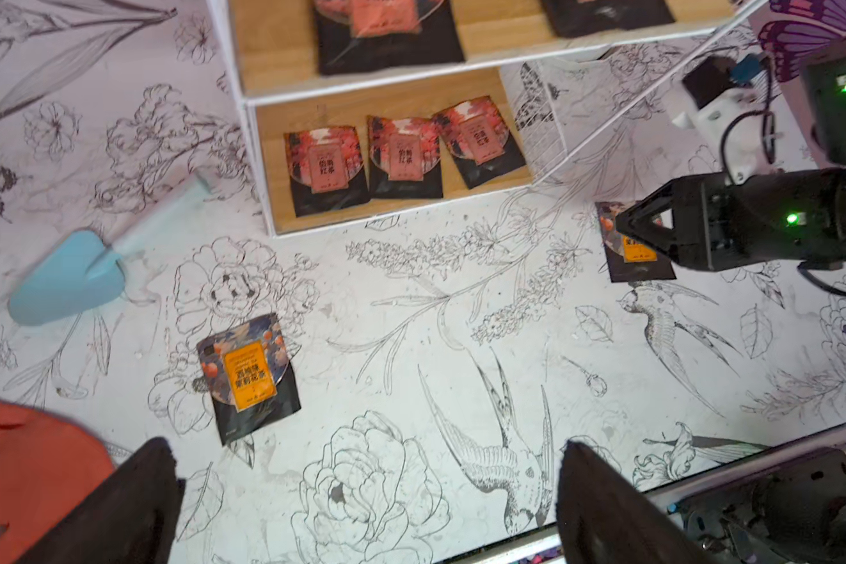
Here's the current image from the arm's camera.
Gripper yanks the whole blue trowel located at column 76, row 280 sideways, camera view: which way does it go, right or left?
right
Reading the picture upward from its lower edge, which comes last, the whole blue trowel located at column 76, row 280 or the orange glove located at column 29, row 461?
the whole blue trowel
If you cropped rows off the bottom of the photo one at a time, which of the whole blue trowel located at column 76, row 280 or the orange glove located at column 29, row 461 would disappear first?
the orange glove
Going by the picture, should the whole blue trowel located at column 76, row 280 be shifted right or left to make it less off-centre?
right
